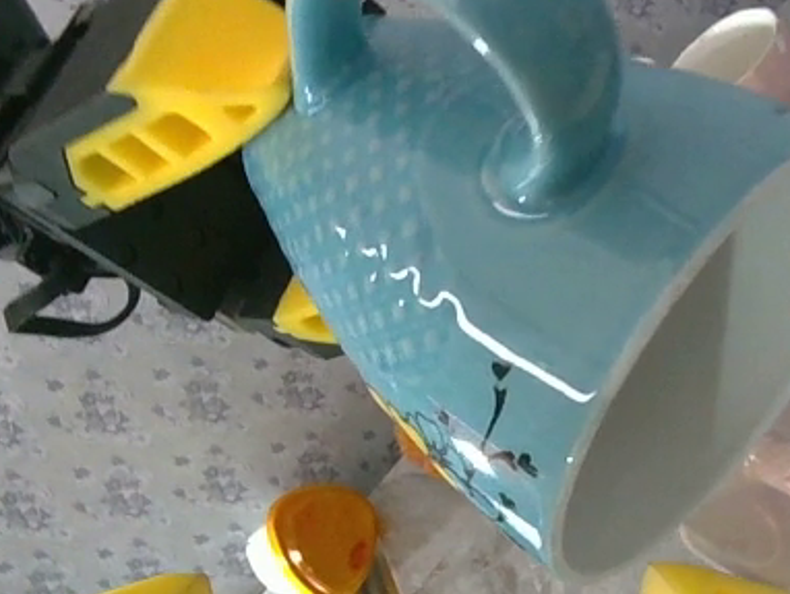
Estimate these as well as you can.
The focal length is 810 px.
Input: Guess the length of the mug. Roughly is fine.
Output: I'd say 4 in.
